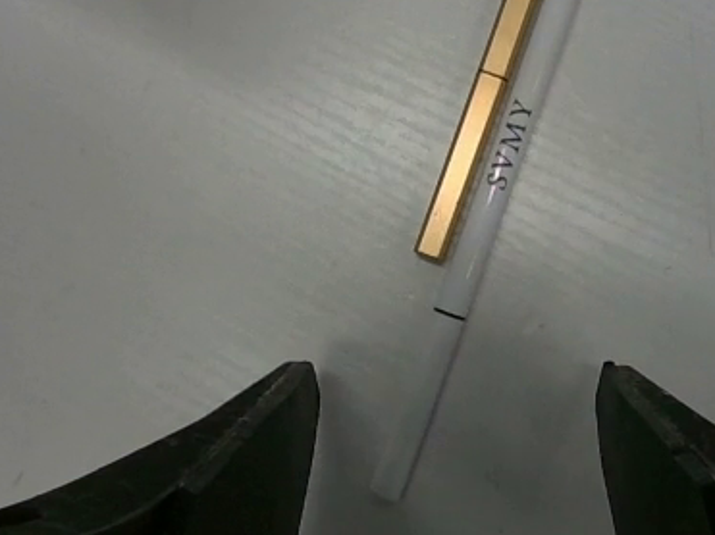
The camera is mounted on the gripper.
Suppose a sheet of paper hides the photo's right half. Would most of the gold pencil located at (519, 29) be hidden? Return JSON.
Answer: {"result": "yes"}
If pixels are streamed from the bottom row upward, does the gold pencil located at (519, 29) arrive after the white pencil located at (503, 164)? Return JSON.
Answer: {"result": "yes"}
